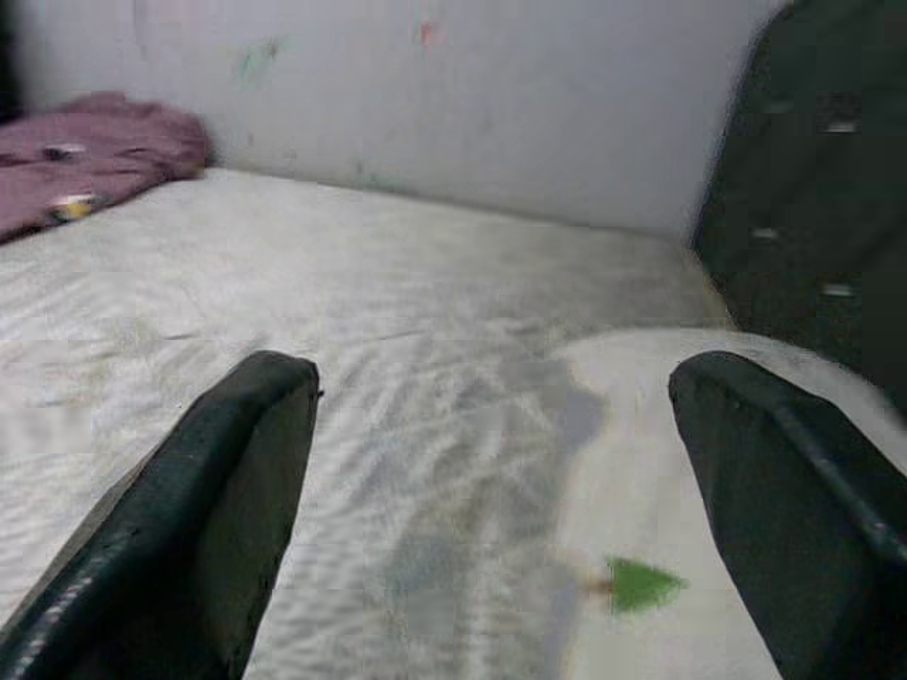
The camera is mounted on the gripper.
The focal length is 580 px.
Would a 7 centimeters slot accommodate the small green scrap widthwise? Yes
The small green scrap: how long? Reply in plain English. 4.6 centimeters or so.
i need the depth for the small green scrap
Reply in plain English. Depth: 35.8 centimeters.
